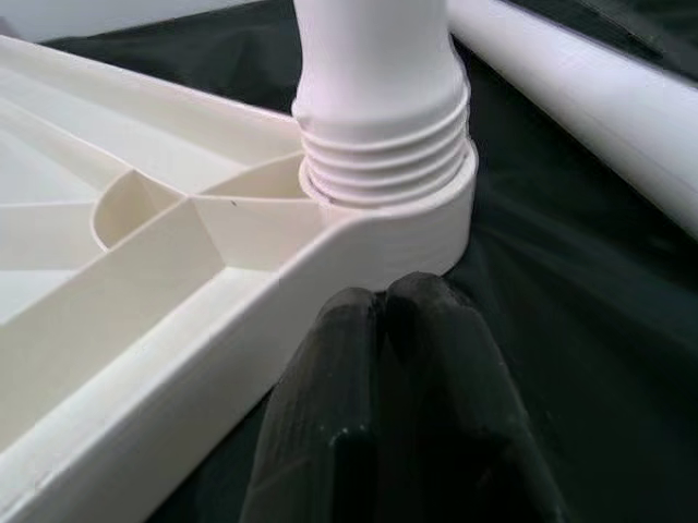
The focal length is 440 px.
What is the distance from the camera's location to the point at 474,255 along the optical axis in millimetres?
150

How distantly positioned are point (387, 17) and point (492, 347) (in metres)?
0.077

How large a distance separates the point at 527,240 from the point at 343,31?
93 millimetres

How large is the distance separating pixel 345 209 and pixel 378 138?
0.071 feet

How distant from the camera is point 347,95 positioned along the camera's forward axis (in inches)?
4.28

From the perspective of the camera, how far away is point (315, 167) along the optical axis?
0.124 metres

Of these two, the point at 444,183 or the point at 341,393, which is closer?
the point at 341,393

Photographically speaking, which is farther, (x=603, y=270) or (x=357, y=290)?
(x=603, y=270)

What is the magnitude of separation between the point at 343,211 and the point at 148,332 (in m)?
0.084

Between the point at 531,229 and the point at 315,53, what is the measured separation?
9.5cm

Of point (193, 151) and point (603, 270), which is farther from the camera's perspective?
point (193, 151)

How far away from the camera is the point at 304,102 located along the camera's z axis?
4.57 inches

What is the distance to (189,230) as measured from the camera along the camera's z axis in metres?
0.154

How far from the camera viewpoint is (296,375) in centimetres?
6.6

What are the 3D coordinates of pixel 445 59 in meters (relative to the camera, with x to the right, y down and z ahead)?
(0.025, -0.049, 0.112)

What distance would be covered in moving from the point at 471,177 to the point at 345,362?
84 millimetres

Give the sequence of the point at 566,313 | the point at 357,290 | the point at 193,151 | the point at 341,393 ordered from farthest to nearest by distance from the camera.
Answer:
the point at 193,151, the point at 566,313, the point at 357,290, the point at 341,393

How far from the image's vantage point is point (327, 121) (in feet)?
0.369

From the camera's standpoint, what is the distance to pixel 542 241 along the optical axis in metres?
0.150

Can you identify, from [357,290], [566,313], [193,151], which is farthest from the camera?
[193,151]

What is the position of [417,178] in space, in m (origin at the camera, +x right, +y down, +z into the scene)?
(0.018, -0.020, 0.116)

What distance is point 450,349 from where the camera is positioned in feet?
0.212

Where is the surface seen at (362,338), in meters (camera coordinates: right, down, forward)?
(0.002, 0.013, 0.069)
